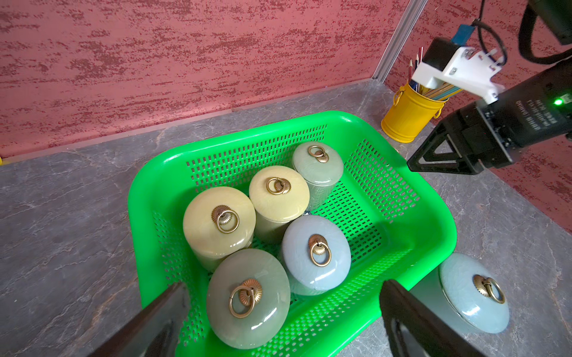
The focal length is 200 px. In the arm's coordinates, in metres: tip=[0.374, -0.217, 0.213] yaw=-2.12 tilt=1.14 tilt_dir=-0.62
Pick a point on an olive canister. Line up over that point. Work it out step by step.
Olive canister: pixel (248, 299)
Going straight down, the gripper lands at: (263, 317)
Offset right in the image ≈ -0.015 m
Offset up in the image ≈ 0.012 m
Image right, in the arm's axes = (cos(yaw), sin(yaw)) = (cos(-2.12), sin(-2.12)) = (-0.522, -0.853)
Image up, in the arm's axes = (-sin(yaw), cos(yaw)) = (0.853, -0.522)
Move = offset right × image right + offset up × image up = -0.015 × (-0.522, -0.853) + 0.012 × (0.853, -0.522) = (0.018, 0.007) m
New position = tip + move = (0.374, -0.217) + (0.018, 0.007) = (0.392, -0.210) m
Length of the move = √(0.018² + 0.007²) = 0.019 m
Already lined up (within 0.02 m)? 0.019 < 0.02, so yes
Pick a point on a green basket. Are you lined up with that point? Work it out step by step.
Green basket: pixel (434, 222)
Going straight down, the gripper lands at: (263, 317)
Offset right in the image ≈ 0.233 m
Offset up in the image ≈ 0.108 m
Image right, in the arm's axes = (cos(yaw), sin(yaw)) = (cos(-2.12), sin(-2.12)) = (-0.522, -0.853)
Image up, in the arm's axes = (-sin(yaw), cos(yaw)) = (0.853, -0.522)
Move = offset right × image right + offset up × image up = 0.233 × (-0.522, -0.853) + 0.108 × (0.853, -0.522) = (-0.030, -0.255) m
New position = tip + move = (0.374, -0.217) + (-0.030, -0.255) = (0.344, -0.472) m
Length of the move = √((-0.030)² + (-0.255)²) = 0.257 m
Lined up (within 0.02 m)? 0.257 ≥ 0.02, so no
